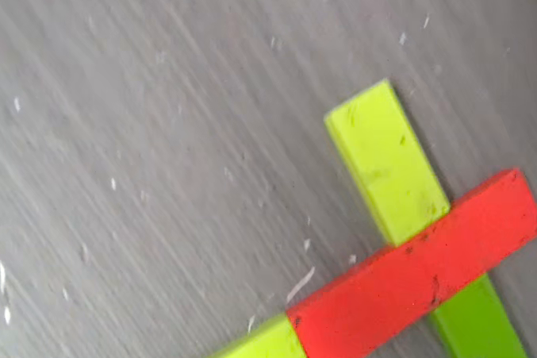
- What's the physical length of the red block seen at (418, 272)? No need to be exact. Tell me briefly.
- That's around 117 millimetres.
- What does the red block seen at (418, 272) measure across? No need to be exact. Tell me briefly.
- It's about 29 millimetres across.
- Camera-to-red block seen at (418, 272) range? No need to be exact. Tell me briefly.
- 224 millimetres.
